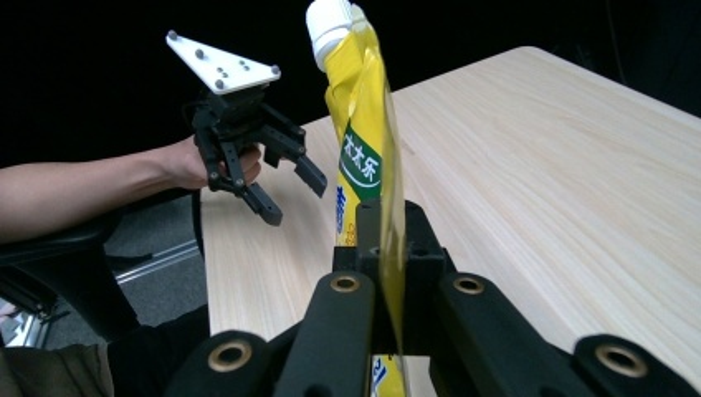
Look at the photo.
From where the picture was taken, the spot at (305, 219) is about 43.5 centimeters away.
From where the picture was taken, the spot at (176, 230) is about 148.7 centimeters away.
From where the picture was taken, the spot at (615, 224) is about 34.4 centimeters away.
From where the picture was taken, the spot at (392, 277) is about 7.7 centimeters away.
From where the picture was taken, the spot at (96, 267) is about 51.7 centimeters away.
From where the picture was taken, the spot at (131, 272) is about 138.4 centimeters away.
